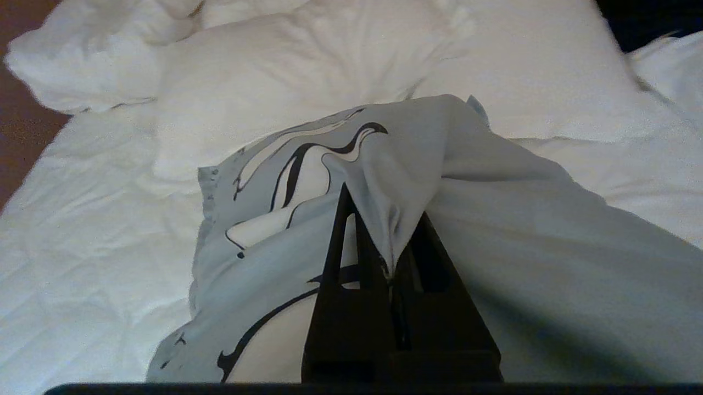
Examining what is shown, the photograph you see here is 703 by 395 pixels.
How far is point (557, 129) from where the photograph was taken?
2.182 feet

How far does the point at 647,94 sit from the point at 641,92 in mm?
11

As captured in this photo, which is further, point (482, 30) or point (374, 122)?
point (482, 30)

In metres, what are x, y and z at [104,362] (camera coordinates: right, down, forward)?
(-0.420, 0.278, 0.594)

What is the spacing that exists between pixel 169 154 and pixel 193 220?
180 mm

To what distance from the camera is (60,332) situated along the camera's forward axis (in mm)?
649

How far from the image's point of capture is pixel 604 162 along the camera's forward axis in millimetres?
647

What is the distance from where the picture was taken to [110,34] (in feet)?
3.05

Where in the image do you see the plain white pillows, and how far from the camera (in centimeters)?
[329,94], 76.0 centimeters

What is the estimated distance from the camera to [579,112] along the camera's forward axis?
2.145 feet

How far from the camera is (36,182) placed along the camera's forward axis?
954 millimetres

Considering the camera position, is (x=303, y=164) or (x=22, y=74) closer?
(x=303, y=164)

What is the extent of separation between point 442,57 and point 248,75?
0.41m

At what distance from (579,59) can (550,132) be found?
0.465 ft

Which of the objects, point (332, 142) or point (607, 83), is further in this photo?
point (607, 83)

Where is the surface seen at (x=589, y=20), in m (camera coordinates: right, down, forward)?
(0.477, -0.361, 0.714)

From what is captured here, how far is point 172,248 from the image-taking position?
0.72 metres

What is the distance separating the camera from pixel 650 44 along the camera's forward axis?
2.303 feet
